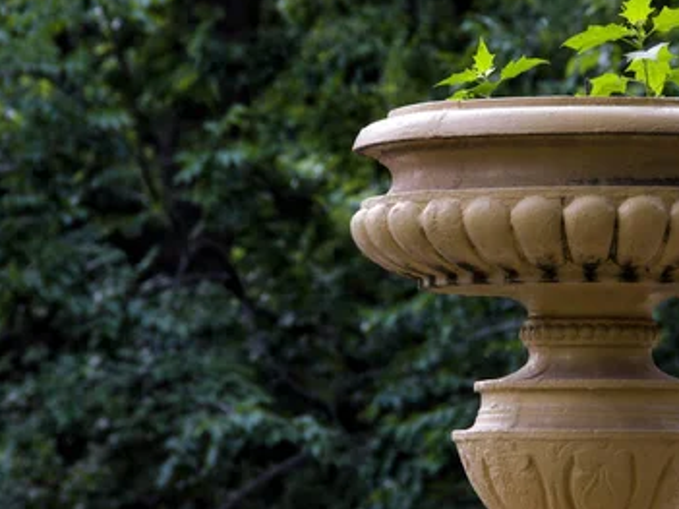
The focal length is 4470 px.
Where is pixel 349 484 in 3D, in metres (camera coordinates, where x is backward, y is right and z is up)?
(-21.15, 0.05, -1.09)

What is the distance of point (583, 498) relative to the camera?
24.9 feet

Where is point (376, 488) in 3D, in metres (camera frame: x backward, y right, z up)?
(-20.44, 0.17, -1.07)

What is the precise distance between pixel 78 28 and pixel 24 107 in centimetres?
114

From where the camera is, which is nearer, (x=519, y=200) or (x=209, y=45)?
(x=519, y=200)

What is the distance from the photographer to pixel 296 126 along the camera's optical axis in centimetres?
2135

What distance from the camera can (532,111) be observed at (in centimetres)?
712

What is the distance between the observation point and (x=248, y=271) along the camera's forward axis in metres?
21.8

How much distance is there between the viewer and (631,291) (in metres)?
7.68

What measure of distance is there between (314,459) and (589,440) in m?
13.7

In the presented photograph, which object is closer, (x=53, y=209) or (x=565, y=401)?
(x=565, y=401)

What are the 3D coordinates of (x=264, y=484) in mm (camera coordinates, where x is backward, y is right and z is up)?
(-21675, -365, -1115)

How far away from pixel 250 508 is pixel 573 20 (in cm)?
364

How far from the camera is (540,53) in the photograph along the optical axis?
19294 mm

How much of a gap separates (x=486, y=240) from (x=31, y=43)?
38.7ft

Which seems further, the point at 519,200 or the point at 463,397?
the point at 463,397

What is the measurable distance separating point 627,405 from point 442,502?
12788 millimetres

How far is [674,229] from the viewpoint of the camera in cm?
711

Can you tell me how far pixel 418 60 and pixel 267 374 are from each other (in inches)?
68.2

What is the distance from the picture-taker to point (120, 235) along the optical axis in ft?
72.8

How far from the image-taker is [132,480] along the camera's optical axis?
20.9 m
